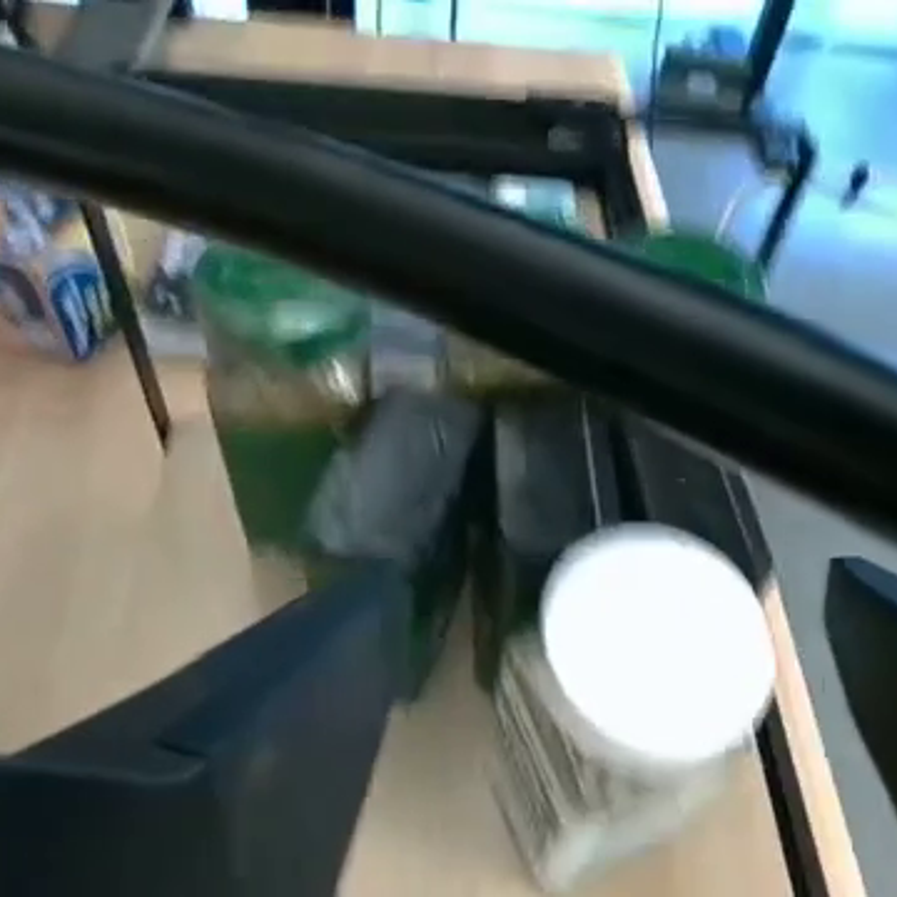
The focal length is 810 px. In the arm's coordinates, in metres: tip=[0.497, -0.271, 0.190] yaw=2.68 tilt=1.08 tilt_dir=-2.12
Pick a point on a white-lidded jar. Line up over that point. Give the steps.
White-lidded jar: at (639, 671)
Going straight down, the gripper lands at: (553, 731)
Gap right in the image ≈ 0.015 m
Gap up in the image ≈ 0.011 m
Image right, in the arm's axes = (cos(yaw), sin(yaw)) = (cos(2.68), sin(2.68)) = (-0.895, 0.445)
Image up, in the arm's axes = (-sin(yaw), cos(yaw)) = (-0.445, -0.895)
Move = gap right · image right + gap up · image up = 0.015 · (-0.895, 0.445) + 0.011 · (-0.445, -0.895) = (-0.018, -0.003) m
Target = tip + move = (0.497, -0.271) + (-0.018, -0.003) = (0.479, -0.274) m
Length of the move = √((-0.018)² + (-0.003)²) = 0.018 m
Already lined up (within 0.02 m)? 0.018 < 0.02, so yes
